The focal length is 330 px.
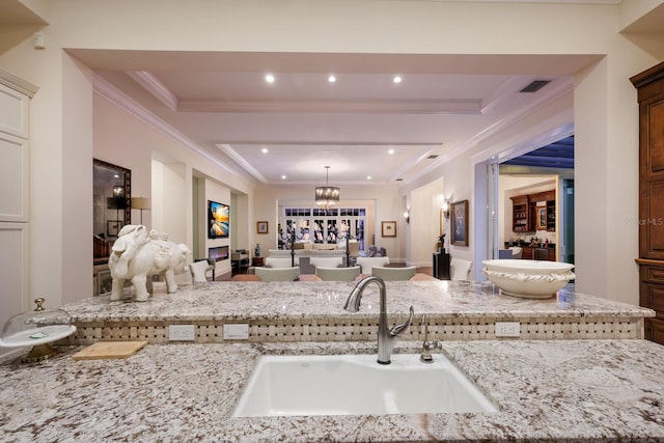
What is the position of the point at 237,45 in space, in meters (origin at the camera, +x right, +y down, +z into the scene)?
(-0.68, -1.27, 2.37)

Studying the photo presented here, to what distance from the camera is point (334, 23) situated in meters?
2.41

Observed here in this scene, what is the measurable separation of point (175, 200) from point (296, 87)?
3305 millimetres

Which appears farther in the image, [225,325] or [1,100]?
[1,100]

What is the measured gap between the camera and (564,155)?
5953 millimetres

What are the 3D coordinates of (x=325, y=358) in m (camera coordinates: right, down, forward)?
(-0.03, 0.52, 1.26)

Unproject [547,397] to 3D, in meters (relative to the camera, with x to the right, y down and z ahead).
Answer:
(0.58, 0.47, 0.88)

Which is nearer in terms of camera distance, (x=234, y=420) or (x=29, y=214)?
(x=234, y=420)

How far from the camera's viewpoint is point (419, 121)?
15.6ft

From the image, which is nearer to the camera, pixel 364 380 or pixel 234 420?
pixel 234 420

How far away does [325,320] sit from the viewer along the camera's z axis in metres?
1.37

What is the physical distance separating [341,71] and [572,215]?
5.41m

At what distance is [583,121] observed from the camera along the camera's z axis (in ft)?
8.61

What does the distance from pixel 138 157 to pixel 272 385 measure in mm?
4058

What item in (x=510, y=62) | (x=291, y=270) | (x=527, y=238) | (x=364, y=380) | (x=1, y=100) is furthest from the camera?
(x=527, y=238)

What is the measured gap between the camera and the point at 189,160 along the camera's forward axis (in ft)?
19.3

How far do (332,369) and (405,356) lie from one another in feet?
0.94

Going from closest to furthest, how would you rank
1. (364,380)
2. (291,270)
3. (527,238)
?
1. (364,380)
2. (291,270)
3. (527,238)

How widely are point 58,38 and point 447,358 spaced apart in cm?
317

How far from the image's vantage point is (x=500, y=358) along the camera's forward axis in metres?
1.16

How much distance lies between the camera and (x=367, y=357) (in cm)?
126

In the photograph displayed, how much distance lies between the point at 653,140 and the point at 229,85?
3735mm

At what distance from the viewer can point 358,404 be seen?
1227 mm
